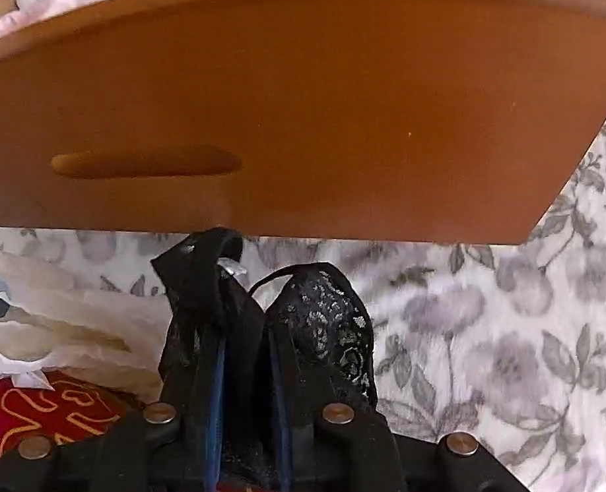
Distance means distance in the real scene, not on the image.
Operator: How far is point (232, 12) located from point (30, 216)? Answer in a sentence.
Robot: A string stretched from point (232, 12) to point (30, 216) would measure 21.8 cm.
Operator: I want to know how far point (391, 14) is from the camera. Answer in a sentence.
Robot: Along the camera's viewing axis, point (391, 14) is 9.2 cm out.
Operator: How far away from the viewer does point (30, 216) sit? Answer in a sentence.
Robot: In this image, the depth of point (30, 216) is roughly 22.8 cm.
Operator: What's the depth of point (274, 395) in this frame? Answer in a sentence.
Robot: The picture puts point (274, 395) at a depth of 8.8 cm.
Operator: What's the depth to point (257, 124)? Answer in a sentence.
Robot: Seen from the camera, point (257, 124) lies at a depth of 13.7 cm.
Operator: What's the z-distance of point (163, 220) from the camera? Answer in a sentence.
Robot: Relative to the camera, point (163, 220) sits at a depth of 21.6 cm.
